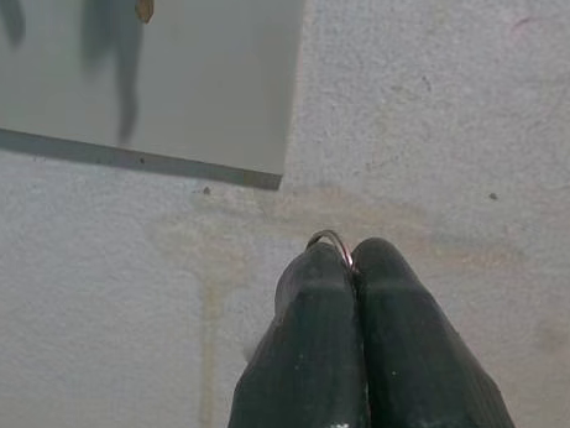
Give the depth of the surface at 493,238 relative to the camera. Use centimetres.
The surface at 493,238 sits about 24.0 centimetres away.
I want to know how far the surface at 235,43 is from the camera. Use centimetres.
Looks like 22.0 centimetres.
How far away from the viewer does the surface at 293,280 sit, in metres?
It's roughly 0.083 metres from the lens.
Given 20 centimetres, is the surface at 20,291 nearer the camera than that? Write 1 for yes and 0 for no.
0
